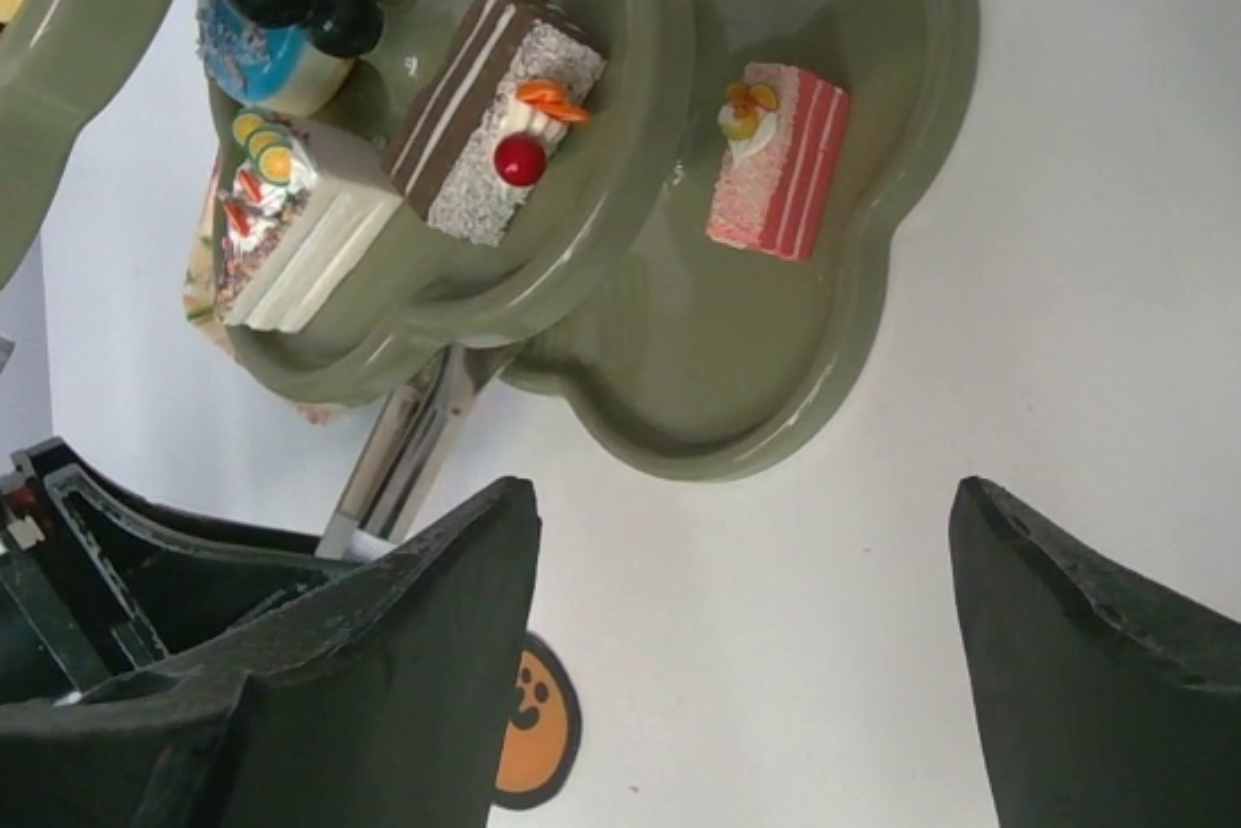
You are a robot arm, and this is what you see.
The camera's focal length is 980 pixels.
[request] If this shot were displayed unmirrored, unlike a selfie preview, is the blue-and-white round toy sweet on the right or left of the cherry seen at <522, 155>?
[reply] left
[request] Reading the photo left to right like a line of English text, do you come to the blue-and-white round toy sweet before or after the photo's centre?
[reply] before
